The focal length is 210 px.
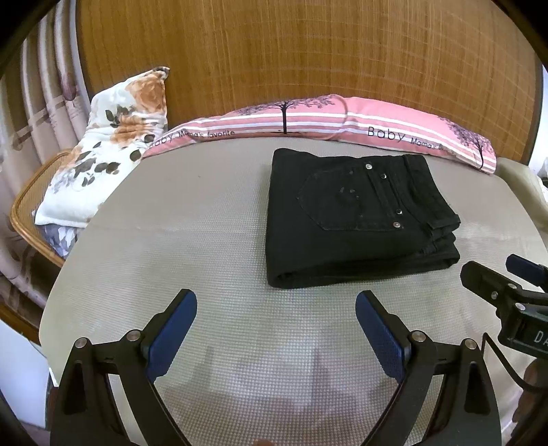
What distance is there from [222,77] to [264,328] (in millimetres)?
668

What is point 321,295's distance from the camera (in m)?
0.218

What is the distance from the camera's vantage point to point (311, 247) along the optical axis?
8.85 inches

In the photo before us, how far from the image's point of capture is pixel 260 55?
1.473ft

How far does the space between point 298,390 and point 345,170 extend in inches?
11.52

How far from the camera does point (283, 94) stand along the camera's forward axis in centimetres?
54.0

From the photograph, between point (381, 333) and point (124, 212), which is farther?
point (124, 212)

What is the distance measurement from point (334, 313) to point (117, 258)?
319 millimetres

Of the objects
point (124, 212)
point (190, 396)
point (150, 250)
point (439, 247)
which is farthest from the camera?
point (124, 212)

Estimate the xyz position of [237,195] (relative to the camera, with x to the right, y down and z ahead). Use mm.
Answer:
(-61, -59, 337)

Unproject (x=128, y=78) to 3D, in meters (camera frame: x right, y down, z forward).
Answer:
(-0.527, -0.550, 0.462)

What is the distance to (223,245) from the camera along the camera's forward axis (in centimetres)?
27.1

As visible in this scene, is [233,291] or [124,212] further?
[124,212]

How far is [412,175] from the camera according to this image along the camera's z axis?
0.265 m

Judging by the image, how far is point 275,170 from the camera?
0.304 meters

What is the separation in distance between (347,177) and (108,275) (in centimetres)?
39.3

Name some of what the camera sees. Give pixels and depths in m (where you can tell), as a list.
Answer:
- rattan stool (24, 209)
- grey textured mattress cover (192, 240): 0.281 m
- floral pillow (113, 144): 0.495 m
- woven bamboo headboard (291, 51): 0.431 m

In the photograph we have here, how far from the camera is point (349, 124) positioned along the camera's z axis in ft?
1.320
